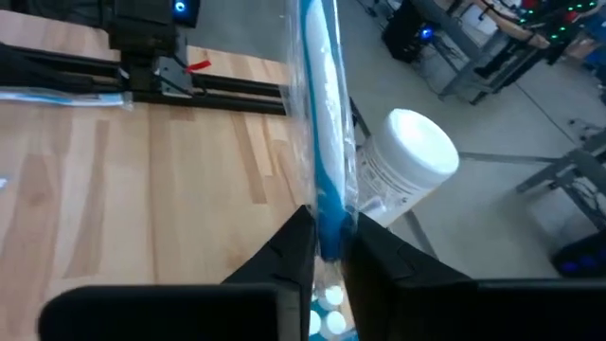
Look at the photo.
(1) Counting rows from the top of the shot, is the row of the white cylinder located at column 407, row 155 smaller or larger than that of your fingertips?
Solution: Smaller.
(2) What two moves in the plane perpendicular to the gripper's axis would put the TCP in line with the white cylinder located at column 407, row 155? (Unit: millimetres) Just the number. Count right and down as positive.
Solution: 109, 54
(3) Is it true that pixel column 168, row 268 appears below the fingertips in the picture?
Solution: Yes.
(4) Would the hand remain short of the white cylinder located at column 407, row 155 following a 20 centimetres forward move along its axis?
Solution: Yes.
